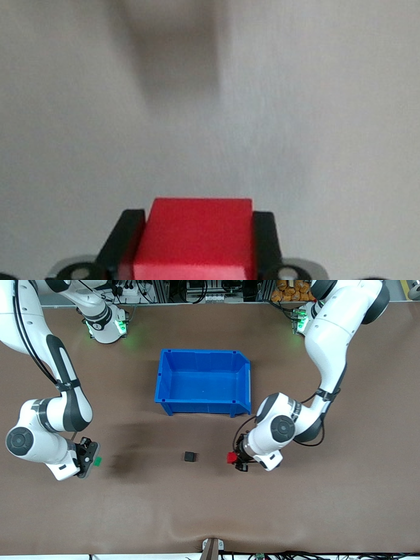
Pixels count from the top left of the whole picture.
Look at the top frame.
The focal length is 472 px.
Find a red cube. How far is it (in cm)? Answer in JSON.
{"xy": [194, 272], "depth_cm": 12.3}
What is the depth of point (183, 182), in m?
0.242
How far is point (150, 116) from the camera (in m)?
0.221
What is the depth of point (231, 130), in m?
0.227
